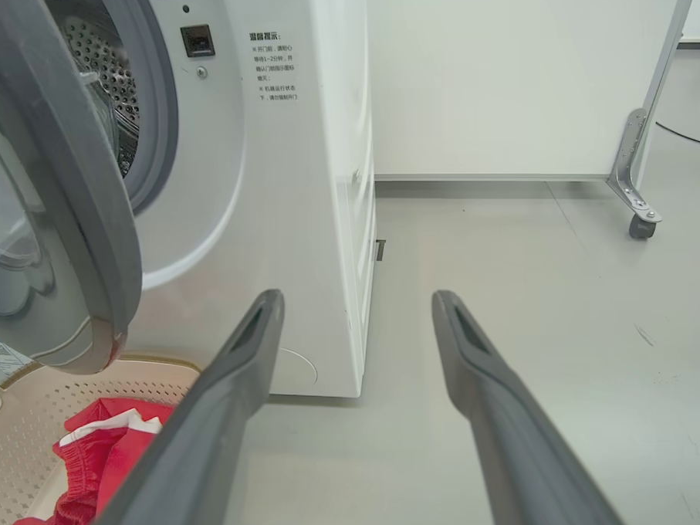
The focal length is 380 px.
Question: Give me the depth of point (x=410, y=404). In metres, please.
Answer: 0.531 m.

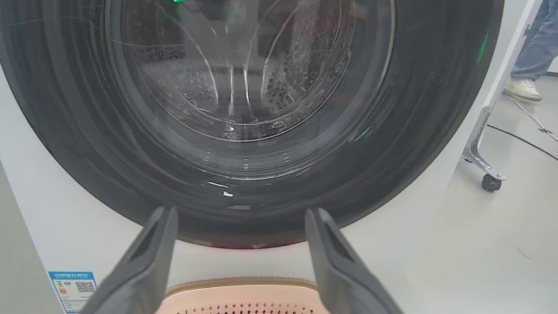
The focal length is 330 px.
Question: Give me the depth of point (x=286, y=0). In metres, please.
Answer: 0.343 m.

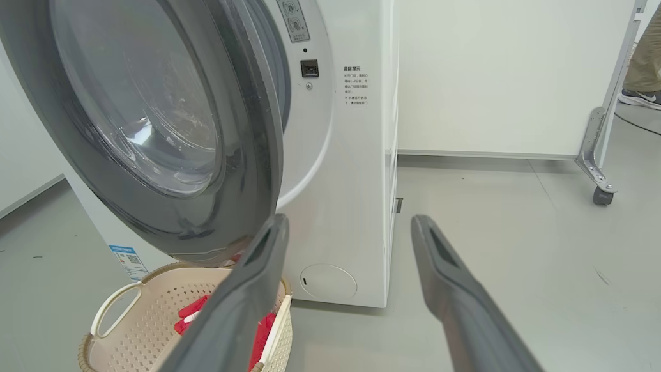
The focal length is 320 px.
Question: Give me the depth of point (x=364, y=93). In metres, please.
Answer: 0.372 m.

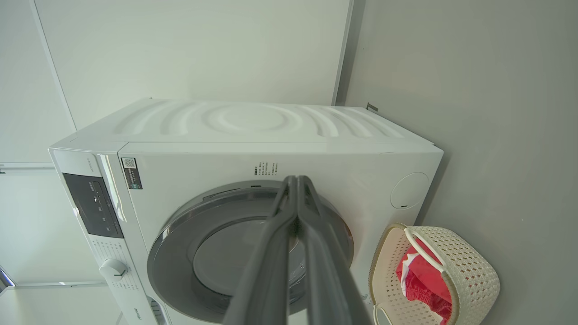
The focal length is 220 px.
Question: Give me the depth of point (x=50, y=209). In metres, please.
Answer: 0.915 m.

